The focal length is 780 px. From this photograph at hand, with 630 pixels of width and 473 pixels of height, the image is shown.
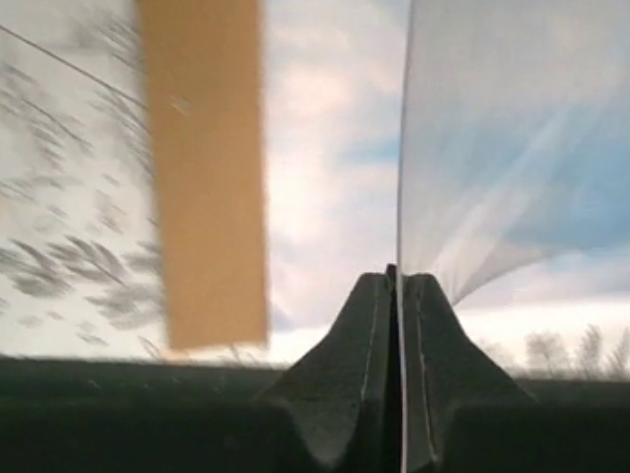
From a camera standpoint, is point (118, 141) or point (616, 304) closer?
point (118, 141)

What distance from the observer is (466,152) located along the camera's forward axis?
0.31 meters

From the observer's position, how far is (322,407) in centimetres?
8.3

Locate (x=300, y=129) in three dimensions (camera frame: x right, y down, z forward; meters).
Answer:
(-0.005, -0.041, 0.299)

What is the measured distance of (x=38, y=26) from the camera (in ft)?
0.90

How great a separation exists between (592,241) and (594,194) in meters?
0.02

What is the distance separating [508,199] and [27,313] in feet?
0.64

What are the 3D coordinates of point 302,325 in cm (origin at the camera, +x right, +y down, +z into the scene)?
(-0.4, 3.7, 33.2)

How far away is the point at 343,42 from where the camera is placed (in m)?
0.29

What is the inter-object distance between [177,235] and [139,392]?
2.97 inches

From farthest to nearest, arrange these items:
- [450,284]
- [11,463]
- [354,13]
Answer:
[450,284]
[354,13]
[11,463]

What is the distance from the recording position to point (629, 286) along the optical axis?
13.77 inches

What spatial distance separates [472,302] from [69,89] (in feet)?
0.61

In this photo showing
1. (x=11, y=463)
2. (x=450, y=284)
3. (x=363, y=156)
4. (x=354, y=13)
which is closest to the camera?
(x=11, y=463)

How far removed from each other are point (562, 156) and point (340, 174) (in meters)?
0.10

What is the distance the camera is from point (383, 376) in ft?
0.30

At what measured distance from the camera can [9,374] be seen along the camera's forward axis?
32.9cm

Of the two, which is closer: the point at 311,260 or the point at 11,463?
the point at 11,463

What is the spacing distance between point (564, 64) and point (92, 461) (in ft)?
0.99

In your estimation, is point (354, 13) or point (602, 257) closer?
point (354, 13)

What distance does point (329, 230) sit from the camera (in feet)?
1.04

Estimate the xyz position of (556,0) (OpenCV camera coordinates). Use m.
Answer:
(0.096, -0.094, 0.293)

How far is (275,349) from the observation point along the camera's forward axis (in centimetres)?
33.4
